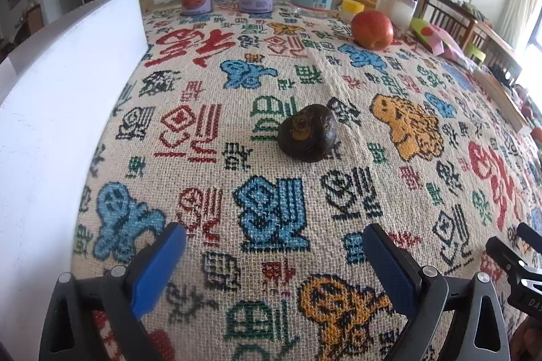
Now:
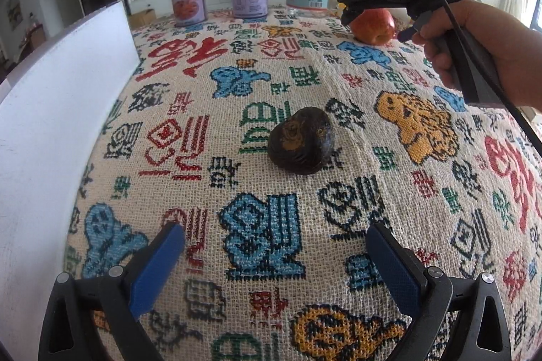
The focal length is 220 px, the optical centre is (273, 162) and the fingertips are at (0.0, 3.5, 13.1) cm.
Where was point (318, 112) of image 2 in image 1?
[324, 109]
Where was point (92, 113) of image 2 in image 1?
[105, 95]
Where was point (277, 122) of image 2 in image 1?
[284, 115]
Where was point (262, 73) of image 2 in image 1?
[269, 69]
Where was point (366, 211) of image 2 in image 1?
[360, 196]
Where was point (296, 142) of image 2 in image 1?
[304, 134]
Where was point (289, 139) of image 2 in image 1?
[298, 131]
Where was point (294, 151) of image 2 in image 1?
[302, 141]
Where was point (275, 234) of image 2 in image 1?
[284, 212]
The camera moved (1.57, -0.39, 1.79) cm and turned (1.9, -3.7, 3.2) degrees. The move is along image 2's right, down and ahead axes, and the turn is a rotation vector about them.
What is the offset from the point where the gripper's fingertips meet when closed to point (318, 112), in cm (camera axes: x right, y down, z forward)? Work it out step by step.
Match in image 1: (324, 109)
Lens distortion: small
Without the rotation = (324, 109) rotated by (-1.9, 3.7, -3.2) degrees = (336, 113)
Parallax in x = 336 - 318 = 18 px
Pixels from centre = 336 - 273 = 63 px
Depth = (focal length * move right - pixels from centre * move ahead) / parallax = (220 * 1.57 - 63 * 1.79) / 18 = (345.4 - 112.77) / 18 = 232.63 / 18 = 12.9 cm
Right of the camera: about 2.7 cm
Down from the camera: about -3.1 cm
Offset = (right, down, depth) - fingertips = (2.7, -3.1, 12.9) - (0.0, 3.5, 13.1) = (2.7, -6.6, -0.2) cm
Would closing now pinch that exact spot? no
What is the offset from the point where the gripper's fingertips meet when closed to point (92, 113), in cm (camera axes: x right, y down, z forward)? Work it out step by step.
Match in image 1: (105, 95)
Lens distortion: too large to triangulate
Depth by eye: about 14.7 cm
Right of the camera: about -16.6 cm
Down from the camera: about -4.6 cm
Offset = (right, down, depth) - fingertips = (-16.6, -4.6, 14.7) - (0.0, 3.5, 13.1) = (-16.6, -8.1, 1.6) cm
Would closing now pinch that exact spot? no
